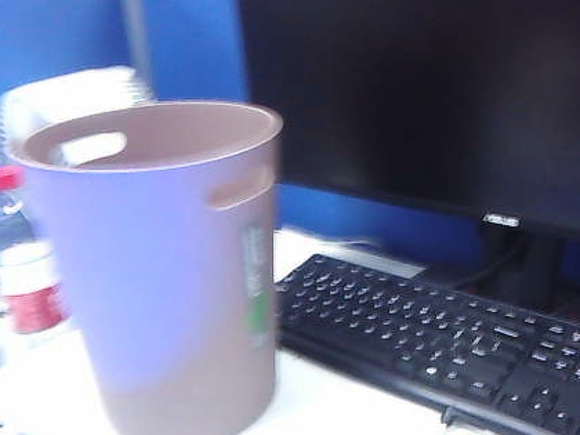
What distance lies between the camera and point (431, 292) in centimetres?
66.8

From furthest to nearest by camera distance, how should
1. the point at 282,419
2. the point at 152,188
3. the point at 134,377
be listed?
the point at 282,419 → the point at 134,377 → the point at 152,188

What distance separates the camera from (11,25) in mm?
895

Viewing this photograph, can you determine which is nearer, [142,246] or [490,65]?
[142,246]

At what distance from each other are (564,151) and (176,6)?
0.652 m

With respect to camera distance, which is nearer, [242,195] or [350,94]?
[242,195]

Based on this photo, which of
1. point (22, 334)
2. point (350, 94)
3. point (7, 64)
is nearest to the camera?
point (350, 94)

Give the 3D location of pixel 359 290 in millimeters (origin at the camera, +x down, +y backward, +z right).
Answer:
(81, -692, 78)

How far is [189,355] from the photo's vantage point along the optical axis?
1.595 feet

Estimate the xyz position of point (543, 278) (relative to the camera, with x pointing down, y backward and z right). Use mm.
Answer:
(61, -624, 255)

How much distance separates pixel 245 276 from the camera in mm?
486

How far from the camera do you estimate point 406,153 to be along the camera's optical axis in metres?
0.618

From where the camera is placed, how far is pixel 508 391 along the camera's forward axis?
53.2 cm

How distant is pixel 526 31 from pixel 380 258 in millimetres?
394

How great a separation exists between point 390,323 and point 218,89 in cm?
49.4

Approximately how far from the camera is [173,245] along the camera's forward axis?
0.442 m

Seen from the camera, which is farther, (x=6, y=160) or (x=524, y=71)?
(x=6, y=160)

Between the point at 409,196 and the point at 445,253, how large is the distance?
19.3 cm

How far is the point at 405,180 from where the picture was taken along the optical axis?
0.630m

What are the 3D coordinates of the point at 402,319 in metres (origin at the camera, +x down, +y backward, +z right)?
(0.105, -0.637, 0.116)

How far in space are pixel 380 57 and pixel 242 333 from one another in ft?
0.948

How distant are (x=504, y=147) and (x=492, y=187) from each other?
0.041 meters

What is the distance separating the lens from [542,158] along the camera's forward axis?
1.748ft
